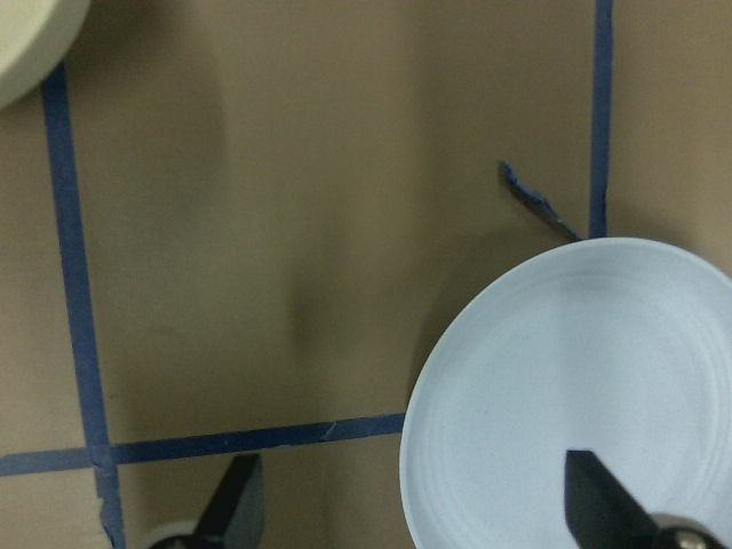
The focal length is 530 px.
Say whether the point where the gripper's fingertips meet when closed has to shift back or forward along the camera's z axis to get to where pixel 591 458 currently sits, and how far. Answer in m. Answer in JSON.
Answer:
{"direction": "back", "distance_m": 0.020}

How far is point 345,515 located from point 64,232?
0.201m

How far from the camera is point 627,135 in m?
0.282

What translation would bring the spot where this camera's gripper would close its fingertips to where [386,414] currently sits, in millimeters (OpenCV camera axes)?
(-3, 16, 121)

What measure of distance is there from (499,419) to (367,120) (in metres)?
0.171

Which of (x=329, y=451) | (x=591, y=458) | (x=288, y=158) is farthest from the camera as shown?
(x=329, y=451)

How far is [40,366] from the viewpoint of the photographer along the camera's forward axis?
252 mm

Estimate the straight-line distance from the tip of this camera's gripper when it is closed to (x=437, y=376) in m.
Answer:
0.109

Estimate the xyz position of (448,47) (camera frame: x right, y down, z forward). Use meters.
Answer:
(0.039, -0.113, 0.261)

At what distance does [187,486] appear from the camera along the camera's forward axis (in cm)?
27.0

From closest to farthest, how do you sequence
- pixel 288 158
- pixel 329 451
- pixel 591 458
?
1. pixel 591 458
2. pixel 288 158
3. pixel 329 451

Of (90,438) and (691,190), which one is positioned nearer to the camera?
(90,438)

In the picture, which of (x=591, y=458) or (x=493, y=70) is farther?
(x=493, y=70)

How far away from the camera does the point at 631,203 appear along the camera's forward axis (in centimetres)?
28.7

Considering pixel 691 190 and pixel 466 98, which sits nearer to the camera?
pixel 466 98

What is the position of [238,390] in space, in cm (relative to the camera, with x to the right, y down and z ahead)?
(-6.6, 5.7, 26.8)

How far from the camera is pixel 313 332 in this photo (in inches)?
10.61

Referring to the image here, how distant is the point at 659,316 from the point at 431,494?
0.511 ft

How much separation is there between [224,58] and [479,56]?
12.4cm

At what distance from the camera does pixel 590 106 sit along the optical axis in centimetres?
27.6

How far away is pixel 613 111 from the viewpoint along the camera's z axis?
0.279 meters

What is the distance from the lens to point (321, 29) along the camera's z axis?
25.1 cm

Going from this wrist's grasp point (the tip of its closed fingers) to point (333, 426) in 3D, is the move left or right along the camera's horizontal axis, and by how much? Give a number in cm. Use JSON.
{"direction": "left", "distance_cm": 3.1}

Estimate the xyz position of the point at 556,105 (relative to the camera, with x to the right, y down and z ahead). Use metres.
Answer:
(0.097, -0.088, 0.273)

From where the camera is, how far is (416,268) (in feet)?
0.897

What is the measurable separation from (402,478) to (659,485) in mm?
161

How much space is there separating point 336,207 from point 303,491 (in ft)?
0.491
